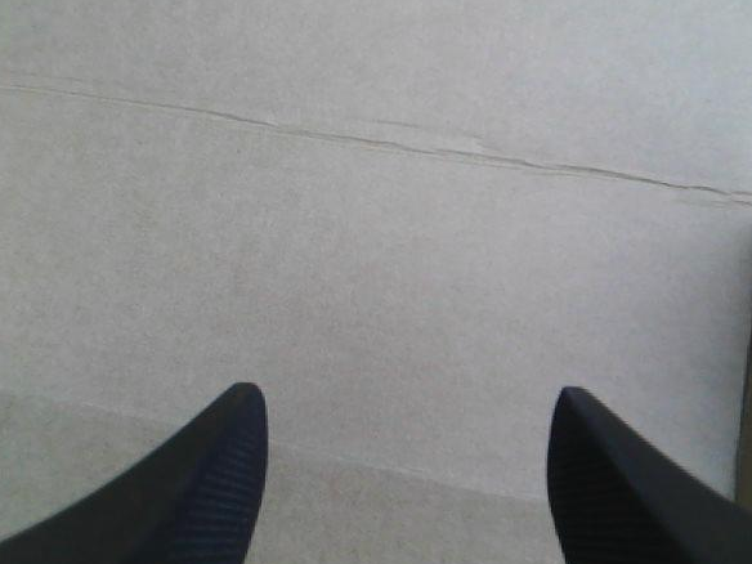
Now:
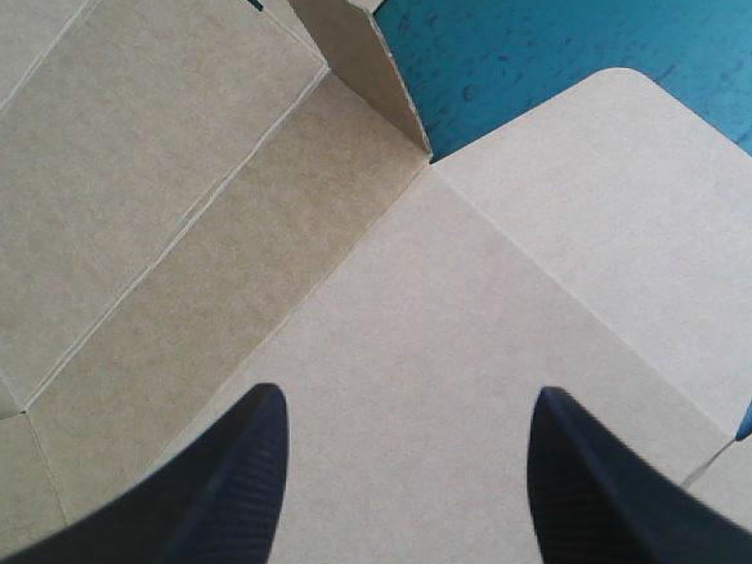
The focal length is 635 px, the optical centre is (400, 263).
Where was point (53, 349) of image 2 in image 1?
out of view
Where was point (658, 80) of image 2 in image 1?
out of view
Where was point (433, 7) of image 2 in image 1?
out of view
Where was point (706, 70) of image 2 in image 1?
out of view
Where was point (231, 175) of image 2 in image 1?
out of view
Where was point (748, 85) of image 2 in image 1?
out of view
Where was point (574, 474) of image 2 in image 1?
on the gripper
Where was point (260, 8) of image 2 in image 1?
out of view
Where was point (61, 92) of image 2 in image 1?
out of view
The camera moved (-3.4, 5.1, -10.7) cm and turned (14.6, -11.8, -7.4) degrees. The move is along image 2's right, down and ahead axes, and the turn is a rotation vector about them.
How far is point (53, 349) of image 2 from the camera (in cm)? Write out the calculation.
Match in image 1: out of view, so can't triangulate
Depth ~ 38.6 cm
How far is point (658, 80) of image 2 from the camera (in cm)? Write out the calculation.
Match in image 1: out of view, so can't triangulate
Depth ~ 30.6 cm
